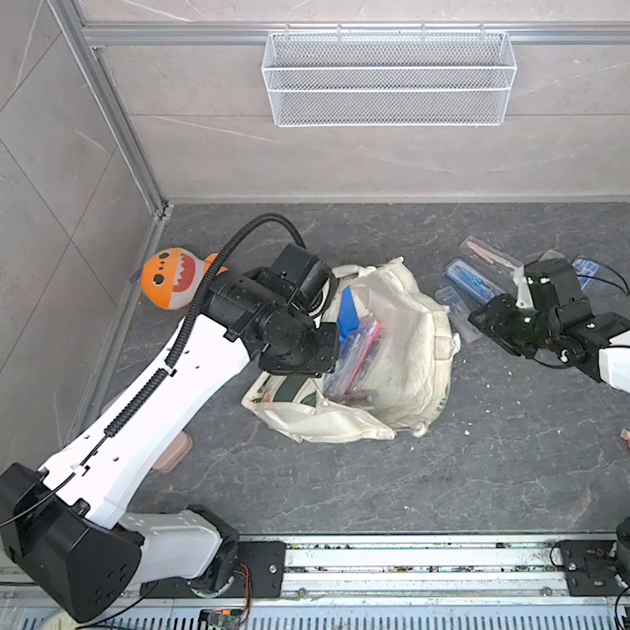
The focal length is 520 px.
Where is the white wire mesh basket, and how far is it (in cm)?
(373, 91), 100.7 cm
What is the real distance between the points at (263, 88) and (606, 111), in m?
0.709
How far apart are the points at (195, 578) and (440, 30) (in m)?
0.897
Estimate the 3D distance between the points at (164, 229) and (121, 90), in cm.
31.9
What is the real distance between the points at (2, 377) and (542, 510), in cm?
84.4
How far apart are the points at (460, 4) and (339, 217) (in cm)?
52.0
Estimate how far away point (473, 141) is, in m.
1.130
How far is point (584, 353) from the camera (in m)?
0.629
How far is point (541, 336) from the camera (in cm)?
72.1
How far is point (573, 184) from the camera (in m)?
1.241
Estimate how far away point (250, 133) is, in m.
1.120
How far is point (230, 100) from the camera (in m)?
1.055
